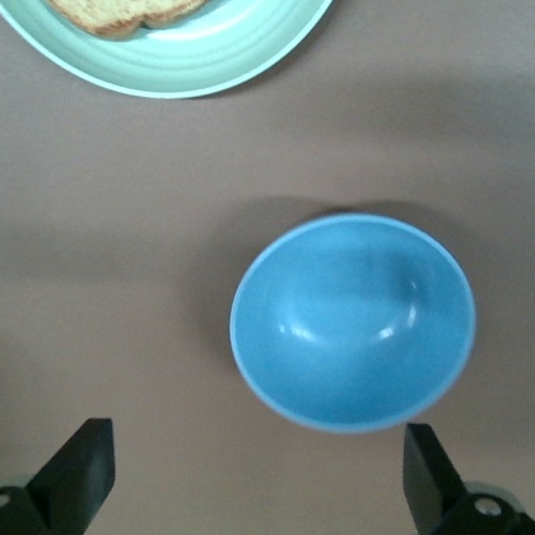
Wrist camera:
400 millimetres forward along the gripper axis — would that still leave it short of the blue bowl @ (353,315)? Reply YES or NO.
NO.

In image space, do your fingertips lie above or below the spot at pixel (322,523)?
Above.

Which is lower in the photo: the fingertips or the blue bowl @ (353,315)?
The fingertips.

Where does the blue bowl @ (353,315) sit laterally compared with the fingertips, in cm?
right 5.1

